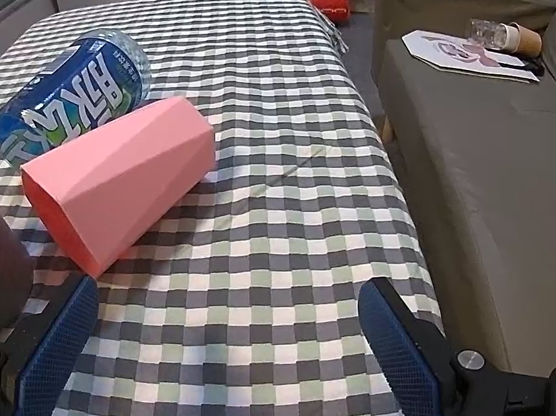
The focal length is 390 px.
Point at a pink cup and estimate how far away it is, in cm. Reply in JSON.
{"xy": [118, 180], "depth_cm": 16.8}
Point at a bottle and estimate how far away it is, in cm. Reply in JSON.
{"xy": [71, 105], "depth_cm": 21.0}
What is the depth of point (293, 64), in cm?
33.1
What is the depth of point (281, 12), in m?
0.430
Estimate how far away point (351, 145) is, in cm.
25.1
